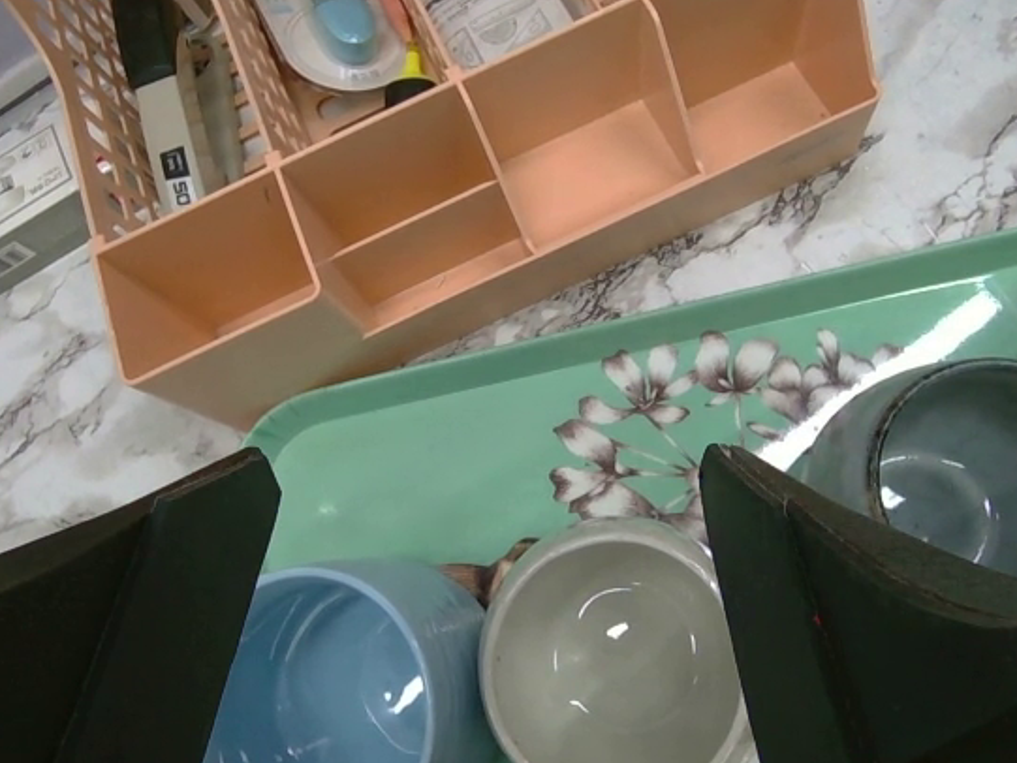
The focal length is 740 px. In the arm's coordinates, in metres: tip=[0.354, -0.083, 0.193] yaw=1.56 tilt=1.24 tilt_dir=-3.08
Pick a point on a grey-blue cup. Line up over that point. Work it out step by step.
Grey-blue cup: at (350, 711)
Where the gripper would land: (551, 531)
Gap right in the image ≈ -0.096 m
Gap up in the image ≈ -0.060 m
Image right, in the arm's axes = (cos(yaw), sin(yaw)) = (cos(1.56), sin(1.56)) = (0.011, 1.000)
Image up, in the arm's axes = (-sin(yaw), cos(yaw)) = (-1.000, 0.011)
Move = gap right × image right + gap up × image up = -0.096 × (0.011, 1.000) + (-0.060) × (-1.000, 0.011) = (0.059, -0.097) m
New position = tip + move = (0.354, -0.083) + (0.059, -0.097) = (0.413, -0.180) m
Length of the move = √(0.059² + (-0.097)²) = 0.114 m
Lined up before the move (within 0.02 m)? 0.114 ≥ 0.02, so no
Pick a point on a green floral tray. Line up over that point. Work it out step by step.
Green floral tray: at (446, 461)
Where the gripper would land: (551, 531)
Gap right in the image ≈ -0.057 m
Gap up in the image ≈ 0.043 m
Image right, in the arm's axes = (cos(yaw), sin(yaw)) = (cos(1.56), sin(1.56)) = (0.011, 1.000)
Image up, in the arm's axes = (-sin(yaw), cos(yaw)) = (-1.000, 0.011)
Move = gap right × image right + gap up × image up = -0.057 × (0.011, 1.000) + 0.043 × (-1.000, 0.011) = (-0.044, -0.057) m
New position = tip + move = (0.354, -0.083) + (-0.044, -0.057) = (0.310, -0.140) m
Length of the move = √((-0.044)² + (-0.057)²) = 0.072 m
Lined up before the move (within 0.02 m)? 0.072 ≥ 0.02, so no
